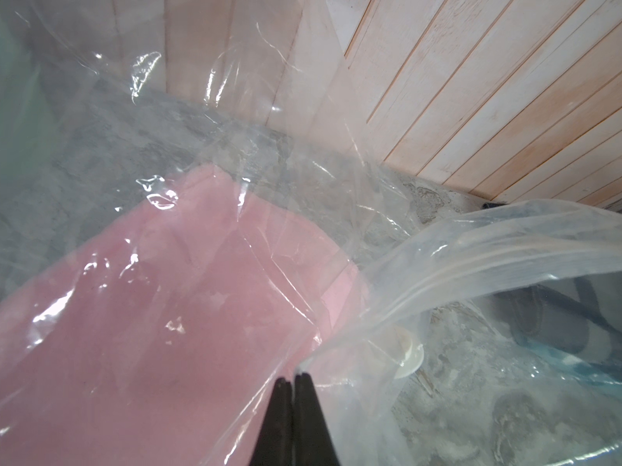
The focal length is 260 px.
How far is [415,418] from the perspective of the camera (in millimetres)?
246

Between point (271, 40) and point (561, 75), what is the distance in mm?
375

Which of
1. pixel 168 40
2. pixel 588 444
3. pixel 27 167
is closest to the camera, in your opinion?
pixel 27 167

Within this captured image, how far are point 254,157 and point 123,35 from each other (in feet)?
0.609

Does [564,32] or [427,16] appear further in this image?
[564,32]

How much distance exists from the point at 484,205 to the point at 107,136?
0.578m

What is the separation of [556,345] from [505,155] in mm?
285

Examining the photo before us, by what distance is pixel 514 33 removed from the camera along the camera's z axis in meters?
0.318

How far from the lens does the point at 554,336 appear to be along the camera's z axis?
310 millimetres

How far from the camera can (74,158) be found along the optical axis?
0.225 m

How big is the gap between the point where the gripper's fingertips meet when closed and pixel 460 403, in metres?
0.264

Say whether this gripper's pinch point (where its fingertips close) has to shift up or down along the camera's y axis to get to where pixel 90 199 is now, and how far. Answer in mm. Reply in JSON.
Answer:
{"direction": "up", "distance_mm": 79}

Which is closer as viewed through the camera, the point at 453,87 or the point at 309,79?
the point at 309,79

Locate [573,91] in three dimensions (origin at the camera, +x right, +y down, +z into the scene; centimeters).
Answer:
(35.5, -18.0, 38.1)

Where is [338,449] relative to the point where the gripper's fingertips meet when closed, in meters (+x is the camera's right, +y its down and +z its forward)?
(0.027, 0.103, 0.104)

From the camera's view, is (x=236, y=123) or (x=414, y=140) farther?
(x=414, y=140)

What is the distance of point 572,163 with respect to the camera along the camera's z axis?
48.7 centimetres

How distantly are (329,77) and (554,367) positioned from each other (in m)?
0.456

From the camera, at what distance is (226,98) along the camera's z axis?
1.089 ft

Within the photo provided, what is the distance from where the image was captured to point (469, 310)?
342mm

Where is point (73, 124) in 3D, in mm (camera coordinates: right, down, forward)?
(-231, -99, 239)

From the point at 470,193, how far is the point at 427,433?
42.6 cm

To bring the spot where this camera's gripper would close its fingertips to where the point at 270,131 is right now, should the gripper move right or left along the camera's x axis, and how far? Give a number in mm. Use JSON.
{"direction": "left", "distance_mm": 49}

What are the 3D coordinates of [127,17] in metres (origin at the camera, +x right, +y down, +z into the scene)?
(-0.195, -0.214, 0.267)

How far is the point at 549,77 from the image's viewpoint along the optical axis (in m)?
0.363

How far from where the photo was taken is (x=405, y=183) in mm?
418

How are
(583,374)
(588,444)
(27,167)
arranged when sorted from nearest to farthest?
(27,167)
(588,444)
(583,374)
